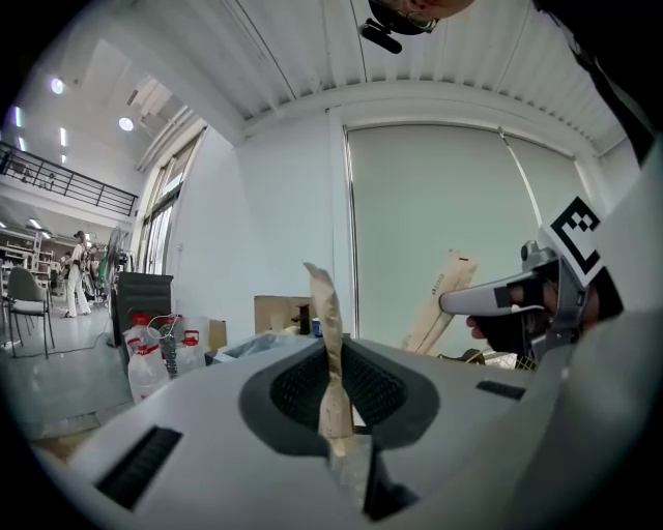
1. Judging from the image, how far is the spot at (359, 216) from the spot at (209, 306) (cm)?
155.5 centimeters
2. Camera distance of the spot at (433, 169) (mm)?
1007 millimeters
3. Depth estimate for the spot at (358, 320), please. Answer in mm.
1045 millimeters
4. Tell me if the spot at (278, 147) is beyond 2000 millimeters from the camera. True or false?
false
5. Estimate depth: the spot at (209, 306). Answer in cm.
121.4 centimeters
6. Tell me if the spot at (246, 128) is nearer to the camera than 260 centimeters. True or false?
true
